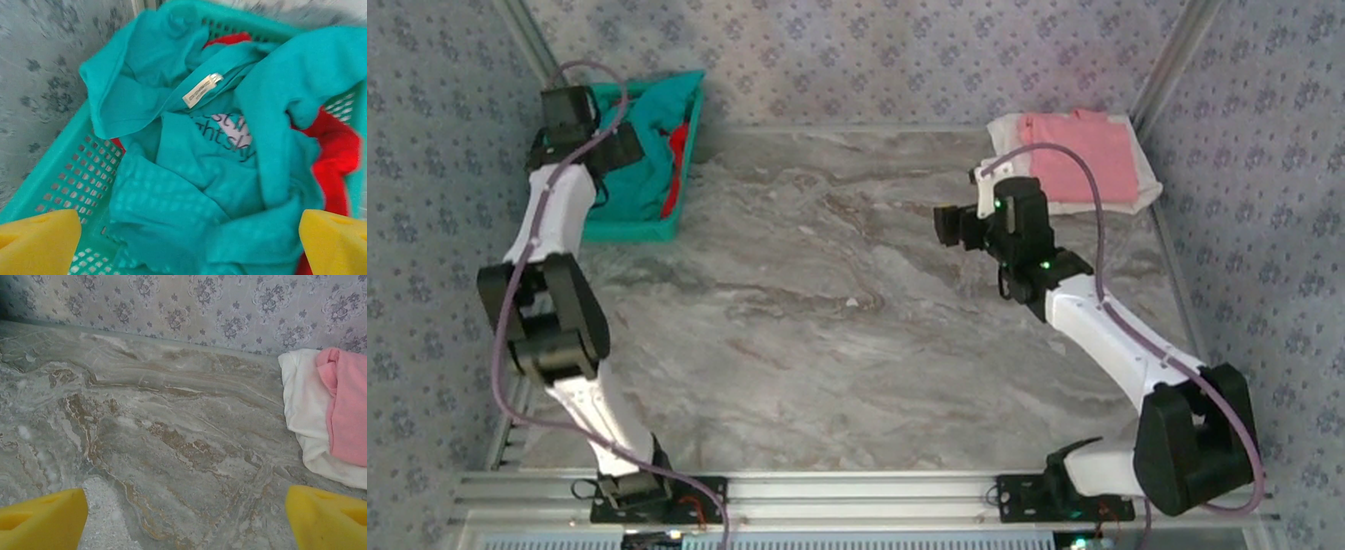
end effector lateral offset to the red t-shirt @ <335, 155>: Right 12.6 cm
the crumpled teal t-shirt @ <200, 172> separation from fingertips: 13.7 cm
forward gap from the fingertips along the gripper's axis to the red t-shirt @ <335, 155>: 9.9 cm
